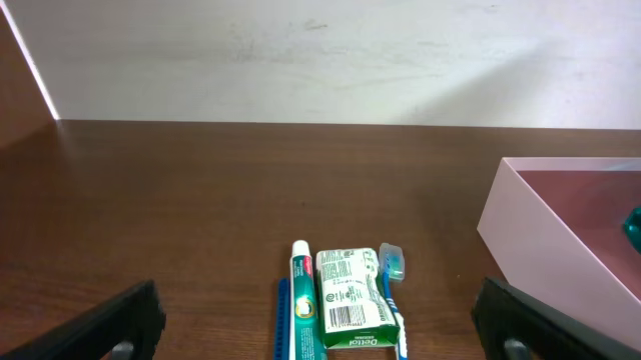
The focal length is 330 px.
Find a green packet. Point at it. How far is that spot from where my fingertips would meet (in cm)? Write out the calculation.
Where the fingertips would meet: at (317, 296), depth ≈ 9.5 cm
Green packet: at (359, 325), depth ≈ 23.4 cm
Forward = object depth - fingertip depth = 23.4 - 9.5 = 13.9 cm
Right of the fingertips ≈ 2.8 cm
Down from the fingertips ≈ 7.1 cm
Total distance = √(forward² + right² + down²) = √(13.9² + 2.8² + 7.1²) = 15.9 cm
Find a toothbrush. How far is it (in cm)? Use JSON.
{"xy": [391, 253], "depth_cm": 32.0}
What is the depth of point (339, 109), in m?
0.61
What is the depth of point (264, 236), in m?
0.36
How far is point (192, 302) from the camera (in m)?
0.29
